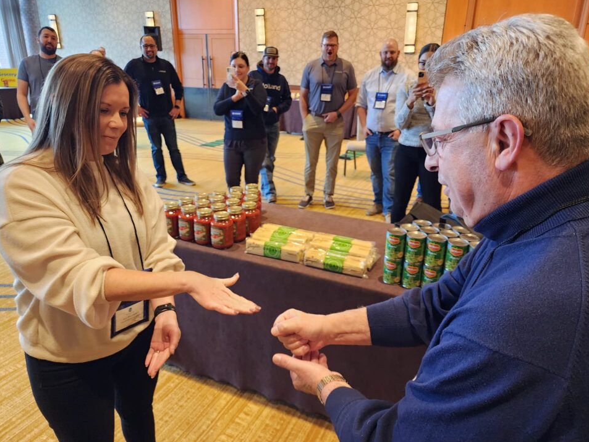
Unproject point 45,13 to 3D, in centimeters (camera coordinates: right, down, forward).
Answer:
(-823, -687, 1354)

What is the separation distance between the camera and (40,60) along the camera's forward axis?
4.75 metres

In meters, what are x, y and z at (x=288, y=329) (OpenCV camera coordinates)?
(-0.02, 0.33, 1.24)

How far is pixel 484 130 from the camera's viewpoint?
724mm

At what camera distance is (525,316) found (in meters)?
0.61

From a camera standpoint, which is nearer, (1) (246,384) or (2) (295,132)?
(1) (246,384)

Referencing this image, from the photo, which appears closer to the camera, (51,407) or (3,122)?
(51,407)

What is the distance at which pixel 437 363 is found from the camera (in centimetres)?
70

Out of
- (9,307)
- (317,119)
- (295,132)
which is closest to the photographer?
(9,307)

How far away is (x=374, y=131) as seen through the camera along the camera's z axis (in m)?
4.55

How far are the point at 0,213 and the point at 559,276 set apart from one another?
4.03ft

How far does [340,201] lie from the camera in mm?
5406

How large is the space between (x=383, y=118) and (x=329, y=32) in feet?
4.02

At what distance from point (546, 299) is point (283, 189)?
17.6 ft

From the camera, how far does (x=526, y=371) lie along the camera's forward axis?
0.59 m

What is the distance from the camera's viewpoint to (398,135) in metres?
4.34

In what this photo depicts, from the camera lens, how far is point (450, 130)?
0.79m

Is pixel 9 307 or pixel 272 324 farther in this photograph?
pixel 9 307

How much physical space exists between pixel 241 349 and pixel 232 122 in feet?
8.71

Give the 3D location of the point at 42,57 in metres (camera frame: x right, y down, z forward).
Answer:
(-2.93, -1.89, 4.75)

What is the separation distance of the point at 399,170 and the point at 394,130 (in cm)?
69

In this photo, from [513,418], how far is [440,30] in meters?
9.86

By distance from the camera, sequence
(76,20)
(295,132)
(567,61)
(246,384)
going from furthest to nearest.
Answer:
(76,20) > (295,132) > (246,384) > (567,61)
